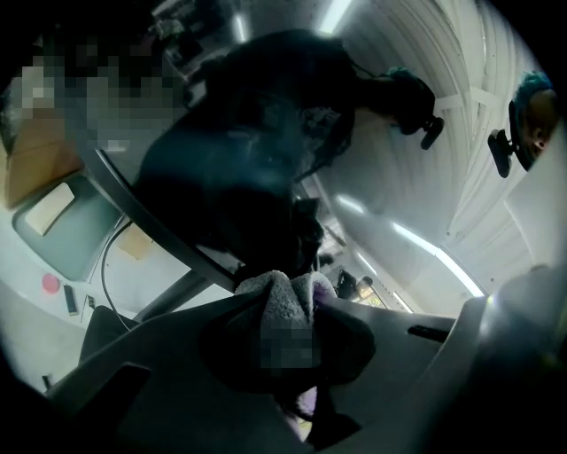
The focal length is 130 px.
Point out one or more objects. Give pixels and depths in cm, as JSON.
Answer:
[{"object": "cloth", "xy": [284, 293], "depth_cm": 9.3}]

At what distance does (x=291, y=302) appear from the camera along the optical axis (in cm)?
8.6

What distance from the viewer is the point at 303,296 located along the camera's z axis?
8.8cm

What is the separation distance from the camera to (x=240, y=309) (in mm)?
72
